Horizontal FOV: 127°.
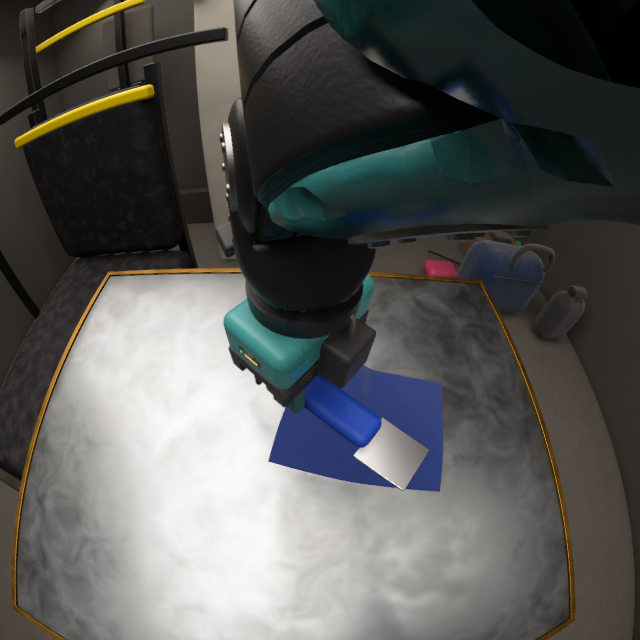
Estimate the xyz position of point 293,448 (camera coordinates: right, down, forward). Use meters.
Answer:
(-0.035, 0.172, 0.359)

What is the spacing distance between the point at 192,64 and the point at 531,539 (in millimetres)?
2471

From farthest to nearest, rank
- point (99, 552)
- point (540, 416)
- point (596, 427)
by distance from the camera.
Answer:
point (596, 427) > point (540, 416) > point (99, 552)

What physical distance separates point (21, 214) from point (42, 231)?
0.257 metres

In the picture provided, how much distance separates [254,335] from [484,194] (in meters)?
0.142

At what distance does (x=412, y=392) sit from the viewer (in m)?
0.424

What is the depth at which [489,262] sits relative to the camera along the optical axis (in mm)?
1350

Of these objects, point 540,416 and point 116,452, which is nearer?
point 116,452

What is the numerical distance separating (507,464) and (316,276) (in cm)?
43.4

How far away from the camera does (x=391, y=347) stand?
478mm

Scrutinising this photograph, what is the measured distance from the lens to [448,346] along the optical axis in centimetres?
48.6

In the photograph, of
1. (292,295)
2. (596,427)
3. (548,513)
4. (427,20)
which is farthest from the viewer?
(596,427)

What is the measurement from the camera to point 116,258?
1059 millimetres

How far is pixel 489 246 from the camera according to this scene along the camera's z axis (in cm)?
138.8

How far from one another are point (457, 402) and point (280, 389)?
0.357 m

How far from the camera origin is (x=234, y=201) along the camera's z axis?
0.326ft

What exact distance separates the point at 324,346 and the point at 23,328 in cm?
232.5

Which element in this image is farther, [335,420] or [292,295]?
[335,420]

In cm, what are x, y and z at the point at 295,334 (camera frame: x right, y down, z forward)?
(-1.3, 0.8, 15.1)

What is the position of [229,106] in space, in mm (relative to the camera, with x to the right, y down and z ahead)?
(-428, -1010, 1057)

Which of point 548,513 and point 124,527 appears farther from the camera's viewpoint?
point 548,513

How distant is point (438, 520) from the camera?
0.296 meters

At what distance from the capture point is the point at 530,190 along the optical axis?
0.065ft
